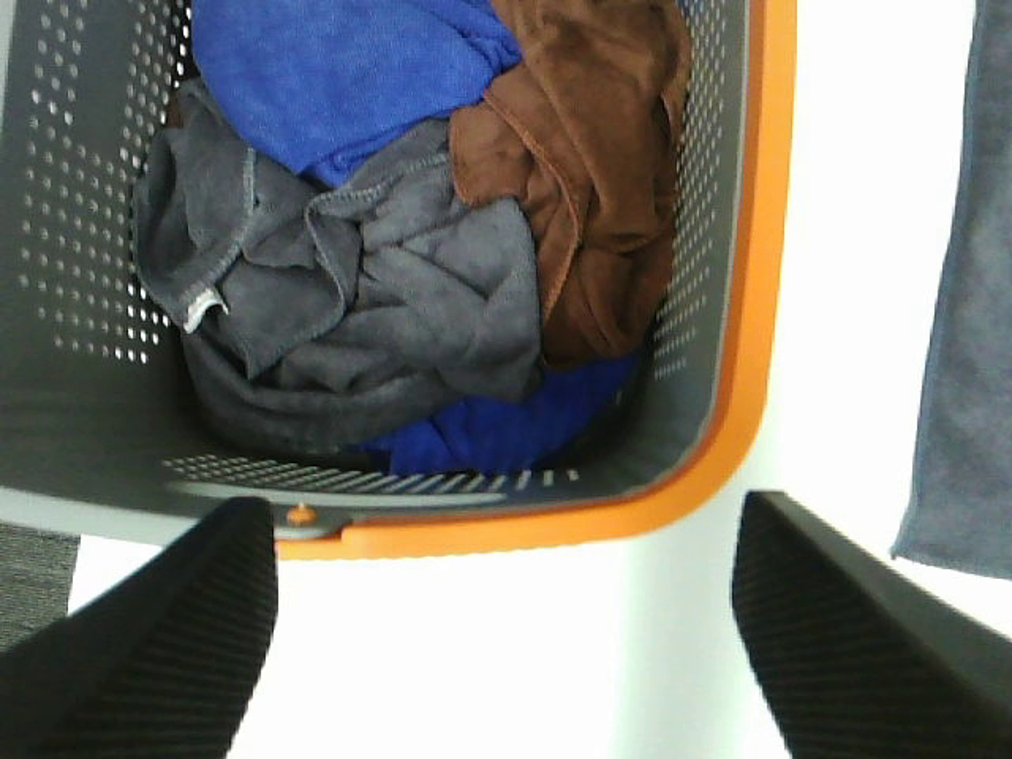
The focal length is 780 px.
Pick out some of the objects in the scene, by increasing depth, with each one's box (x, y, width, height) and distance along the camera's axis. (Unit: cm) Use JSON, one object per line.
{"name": "gray laundry basket", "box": [0, 0, 794, 555], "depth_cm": 30.9}
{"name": "brown cloth", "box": [451, 0, 238, 367], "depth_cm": 33.7}
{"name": "dark gray cloth", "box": [134, 81, 407, 373], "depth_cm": 35.5}
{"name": "blue cloth", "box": [362, 354, 277, 122], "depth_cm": 35.5}
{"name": "blue cloth", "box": [193, 0, 327, 187], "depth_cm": 36.7}
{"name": "dark gray cloth", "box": [893, 0, 119, 579], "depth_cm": 38.8}

